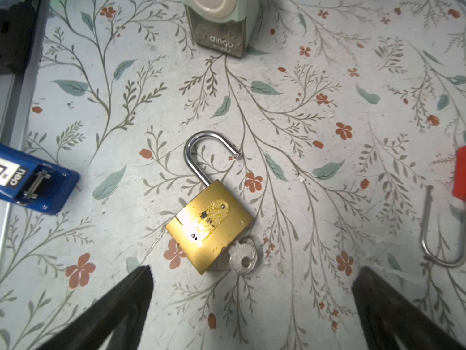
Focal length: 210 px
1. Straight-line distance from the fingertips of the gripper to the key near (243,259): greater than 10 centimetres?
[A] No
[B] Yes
[A] No
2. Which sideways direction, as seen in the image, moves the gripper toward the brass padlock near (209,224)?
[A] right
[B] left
[B] left
